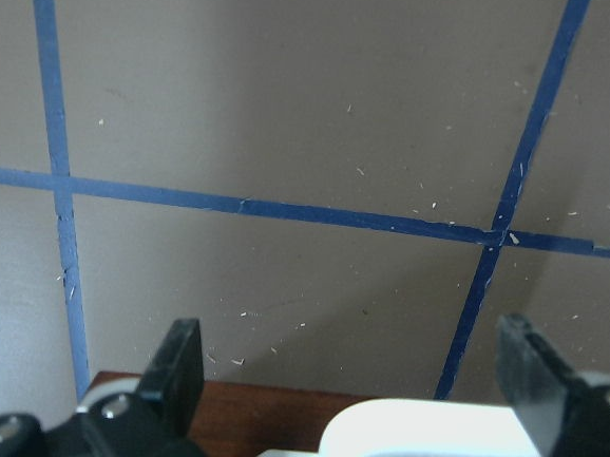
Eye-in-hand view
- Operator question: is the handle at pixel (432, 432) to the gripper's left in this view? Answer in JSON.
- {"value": false}
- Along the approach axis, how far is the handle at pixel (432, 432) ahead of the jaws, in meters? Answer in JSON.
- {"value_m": 0.020}
